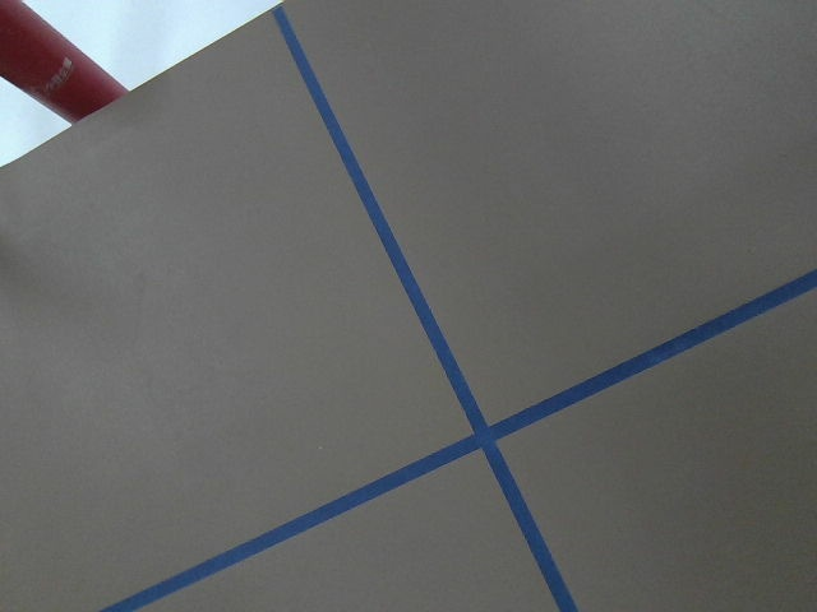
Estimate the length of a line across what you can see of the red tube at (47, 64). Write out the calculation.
Physical size ~ 6.1 cm
Edge pixels: (25, 92), (68, 40)
Size in pixels = sqrt((68 - 25)**2 + (92 - 40)**2) = 67 px
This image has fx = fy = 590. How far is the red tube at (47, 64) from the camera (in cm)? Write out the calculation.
Depth = focal length * physical size / size in pixels = 590 * 6.1 / 67 = 53.7 cm
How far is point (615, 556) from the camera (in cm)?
35.7
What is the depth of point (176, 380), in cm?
44.9
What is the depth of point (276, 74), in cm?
48.9
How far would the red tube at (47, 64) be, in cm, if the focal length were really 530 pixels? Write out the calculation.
Depth = focal length * physical size / size in pixels = 530 * 6.1 / 67 = 48.3 cm
